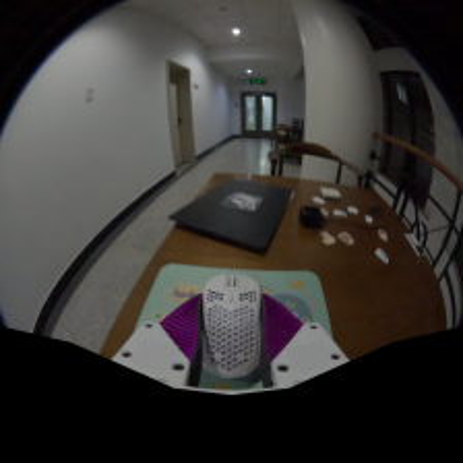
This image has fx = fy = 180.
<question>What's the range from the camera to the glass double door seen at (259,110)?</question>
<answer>approx. 215.0 in</answer>
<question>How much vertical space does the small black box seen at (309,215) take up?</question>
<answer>approx. 1.3 in</answer>
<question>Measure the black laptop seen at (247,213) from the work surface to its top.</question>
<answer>approx. 0.6 in</answer>
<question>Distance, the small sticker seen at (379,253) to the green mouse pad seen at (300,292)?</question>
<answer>approx. 9.3 in</answer>
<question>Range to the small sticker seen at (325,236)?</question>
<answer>approx. 14.0 in</answer>
